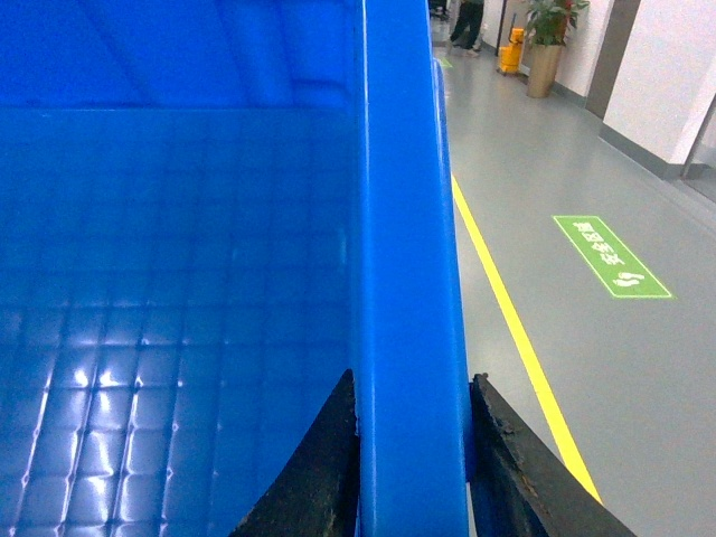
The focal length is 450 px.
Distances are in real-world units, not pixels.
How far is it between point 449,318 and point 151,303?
0.664 ft

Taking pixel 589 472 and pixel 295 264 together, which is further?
pixel 589 472

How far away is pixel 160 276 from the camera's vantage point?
241 mm

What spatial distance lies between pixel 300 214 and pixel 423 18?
16.3 cm

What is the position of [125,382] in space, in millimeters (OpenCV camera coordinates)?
(-121, 53, 225)

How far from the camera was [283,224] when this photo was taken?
255mm

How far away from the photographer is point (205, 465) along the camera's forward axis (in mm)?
211

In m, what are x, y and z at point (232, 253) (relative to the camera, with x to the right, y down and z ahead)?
(-0.075, -0.013, 0.250)

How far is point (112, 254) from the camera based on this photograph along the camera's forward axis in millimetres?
246

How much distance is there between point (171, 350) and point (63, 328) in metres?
0.06

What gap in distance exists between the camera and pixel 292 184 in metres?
0.26

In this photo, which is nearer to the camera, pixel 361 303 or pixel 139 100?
pixel 361 303

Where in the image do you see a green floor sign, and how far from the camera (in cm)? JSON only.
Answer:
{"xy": [612, 258], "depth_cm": 191.4}

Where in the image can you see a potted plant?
(547, 44)

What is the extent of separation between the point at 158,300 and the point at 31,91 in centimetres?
15.5

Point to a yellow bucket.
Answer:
(511,50)

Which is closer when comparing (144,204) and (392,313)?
(392,313)

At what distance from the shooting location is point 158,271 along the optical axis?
242 mm

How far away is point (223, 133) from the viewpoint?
27.2 centimetres

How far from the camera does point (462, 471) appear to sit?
67 millimetres
